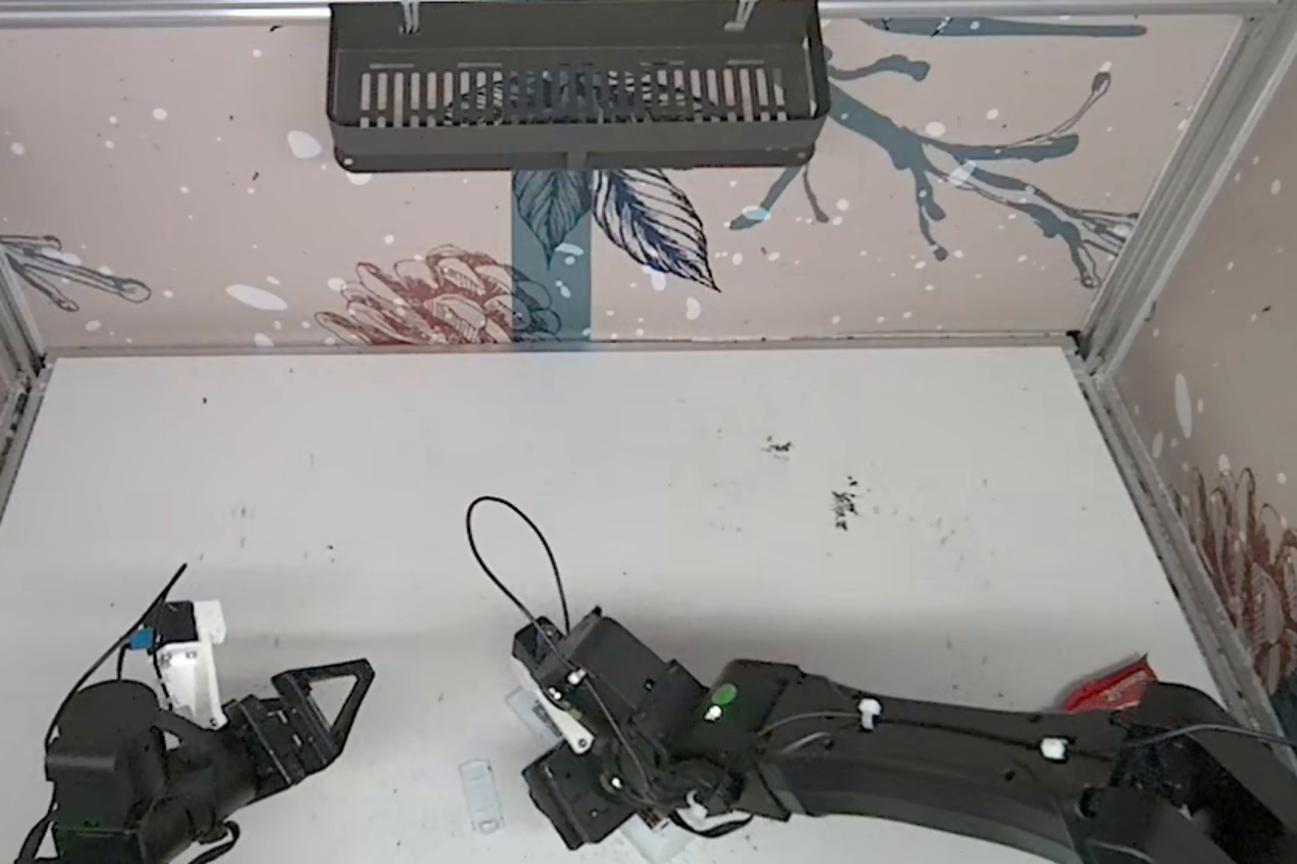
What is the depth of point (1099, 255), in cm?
120.0
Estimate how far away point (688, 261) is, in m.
1.225
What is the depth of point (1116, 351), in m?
1.257
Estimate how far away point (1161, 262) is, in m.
1.166
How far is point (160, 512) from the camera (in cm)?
111.2
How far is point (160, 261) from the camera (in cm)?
122.2
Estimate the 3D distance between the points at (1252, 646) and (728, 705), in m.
0.680
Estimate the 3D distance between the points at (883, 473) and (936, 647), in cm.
19.3
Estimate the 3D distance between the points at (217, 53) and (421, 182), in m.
0.232
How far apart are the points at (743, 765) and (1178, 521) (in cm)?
76.9
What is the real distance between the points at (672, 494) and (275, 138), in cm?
52.6
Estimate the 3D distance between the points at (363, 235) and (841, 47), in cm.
50.5
